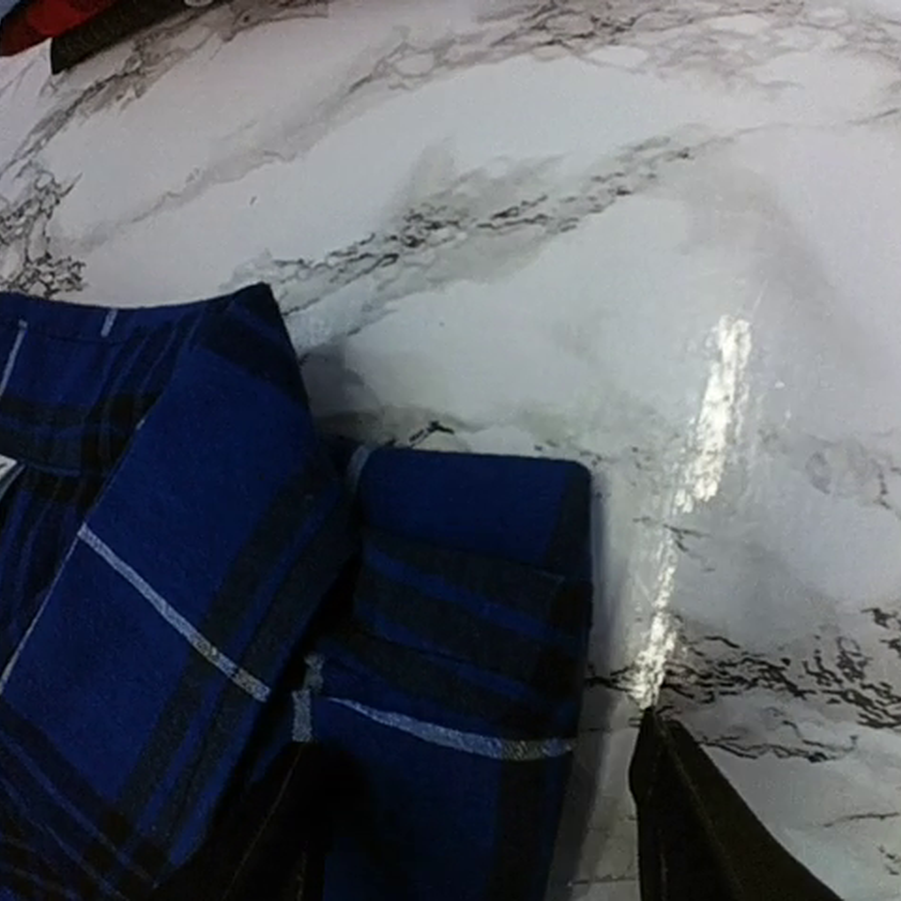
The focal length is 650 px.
Pushing the navy plaid shirt at (205, 586) rightward: does that bring it nearer the image centre?
Answer:
yes
Left or right: which direction should I push the navy plaid shirt at (205, 586) to close its gap with the photo's centre line?
Answer:
right
